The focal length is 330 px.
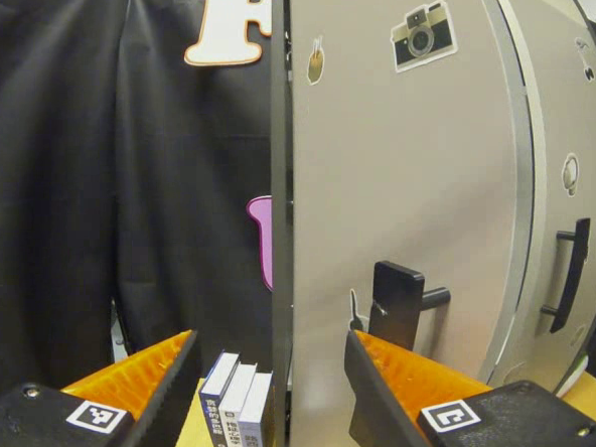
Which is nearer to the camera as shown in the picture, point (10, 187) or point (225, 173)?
point (10, 187)

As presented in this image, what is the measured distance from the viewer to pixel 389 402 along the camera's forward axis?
89 millimetres

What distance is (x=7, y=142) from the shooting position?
0.333 meters

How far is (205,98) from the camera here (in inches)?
25.15

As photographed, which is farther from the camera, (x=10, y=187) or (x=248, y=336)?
(x=248, y=336)

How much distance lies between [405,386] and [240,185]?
635mm

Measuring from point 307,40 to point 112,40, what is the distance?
0.578m

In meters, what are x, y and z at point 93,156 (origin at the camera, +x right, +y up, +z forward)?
(-0.420, 0.149, 0.550)

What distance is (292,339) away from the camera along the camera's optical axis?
36.1 cm

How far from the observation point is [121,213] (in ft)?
2.105

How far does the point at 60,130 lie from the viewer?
0.452 metres

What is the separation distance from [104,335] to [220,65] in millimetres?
741

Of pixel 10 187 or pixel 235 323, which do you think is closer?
pixel 10 187

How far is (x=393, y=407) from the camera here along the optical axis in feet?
0.279

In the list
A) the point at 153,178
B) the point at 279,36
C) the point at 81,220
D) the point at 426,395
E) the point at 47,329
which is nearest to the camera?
the point at 426,395

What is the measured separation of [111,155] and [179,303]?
43.5 cm

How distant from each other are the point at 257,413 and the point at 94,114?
0.708m

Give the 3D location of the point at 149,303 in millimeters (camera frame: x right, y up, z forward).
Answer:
(-350, -225, 692)

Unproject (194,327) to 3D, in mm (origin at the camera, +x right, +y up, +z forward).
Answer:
(-261, -313, 766)

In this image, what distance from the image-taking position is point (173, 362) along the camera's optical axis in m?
0.112

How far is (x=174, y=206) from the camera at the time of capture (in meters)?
0.688

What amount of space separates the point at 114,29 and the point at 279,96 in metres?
0.590

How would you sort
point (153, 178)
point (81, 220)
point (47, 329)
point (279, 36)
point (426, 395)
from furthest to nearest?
point (153, 178) > point (81, 220) > point (47, 329) > point (279, 36) > point (426, 395)
